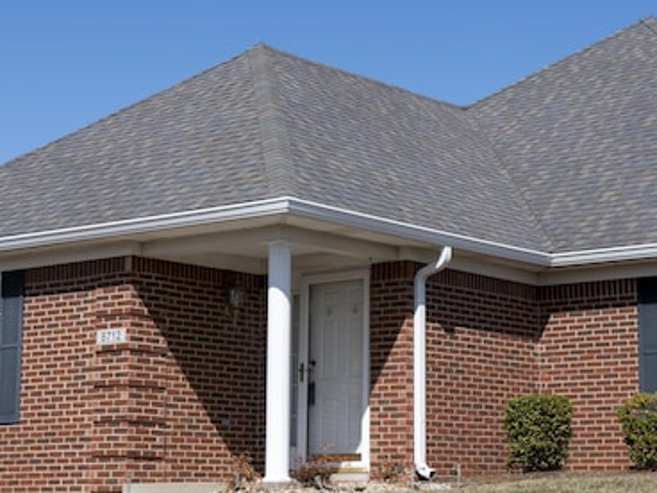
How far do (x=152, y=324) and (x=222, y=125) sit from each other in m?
2.85

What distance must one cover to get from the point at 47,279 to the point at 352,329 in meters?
3.50

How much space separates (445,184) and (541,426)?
3.18m

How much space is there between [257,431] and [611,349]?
4.22 m

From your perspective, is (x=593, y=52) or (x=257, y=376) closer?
(x=257, y=376)

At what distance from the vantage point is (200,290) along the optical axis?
17.9 m

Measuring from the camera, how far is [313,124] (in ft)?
62.9

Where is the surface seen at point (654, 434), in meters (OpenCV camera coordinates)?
(3.62, 2.09, 17.69)

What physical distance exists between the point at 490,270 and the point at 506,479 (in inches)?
100

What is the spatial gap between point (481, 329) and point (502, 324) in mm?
398

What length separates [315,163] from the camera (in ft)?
57.7

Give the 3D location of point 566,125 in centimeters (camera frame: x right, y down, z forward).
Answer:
(334, -169, 2236)

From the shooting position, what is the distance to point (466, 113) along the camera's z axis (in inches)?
948

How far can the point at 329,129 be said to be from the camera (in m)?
19.2

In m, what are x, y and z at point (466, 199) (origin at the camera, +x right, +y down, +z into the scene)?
(1.68, -0.57, 19.38)

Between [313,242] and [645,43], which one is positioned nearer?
[313,242]

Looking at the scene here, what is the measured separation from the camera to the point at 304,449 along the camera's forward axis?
18.4m

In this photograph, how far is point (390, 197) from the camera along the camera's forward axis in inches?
702

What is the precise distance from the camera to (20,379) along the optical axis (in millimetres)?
18018

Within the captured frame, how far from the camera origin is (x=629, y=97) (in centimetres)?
2229

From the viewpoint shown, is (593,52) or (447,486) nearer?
(447,486)
